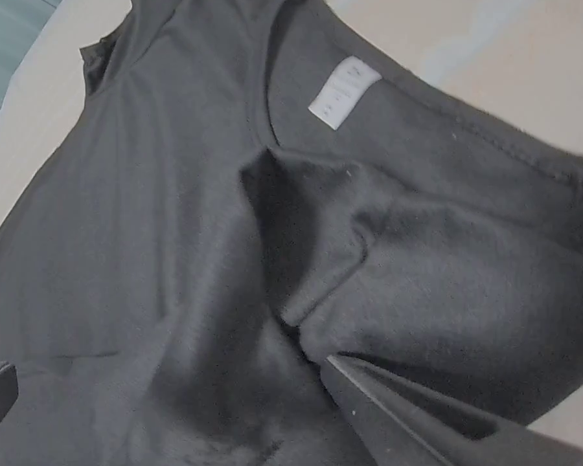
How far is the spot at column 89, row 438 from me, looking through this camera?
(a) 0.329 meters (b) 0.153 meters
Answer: (b) 0.153 meters
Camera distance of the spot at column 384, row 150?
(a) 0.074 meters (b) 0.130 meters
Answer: (b) 0.130 meters
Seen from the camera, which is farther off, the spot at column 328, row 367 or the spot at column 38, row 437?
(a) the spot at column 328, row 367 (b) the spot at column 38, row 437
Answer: (b) the spot at column 38, row 437
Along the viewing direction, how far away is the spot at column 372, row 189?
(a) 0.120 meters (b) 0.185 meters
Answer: (a) 0.120 meters
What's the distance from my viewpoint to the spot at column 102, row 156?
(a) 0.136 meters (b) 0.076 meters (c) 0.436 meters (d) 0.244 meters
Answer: (d) 0.244 meters
